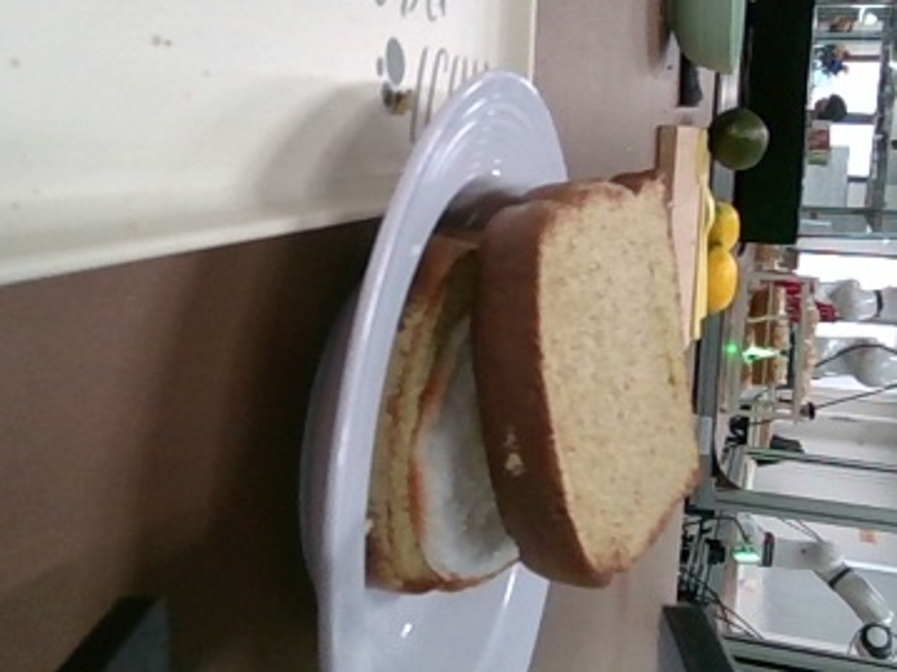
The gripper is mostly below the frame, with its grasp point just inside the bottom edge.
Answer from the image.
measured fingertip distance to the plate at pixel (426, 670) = 131mm
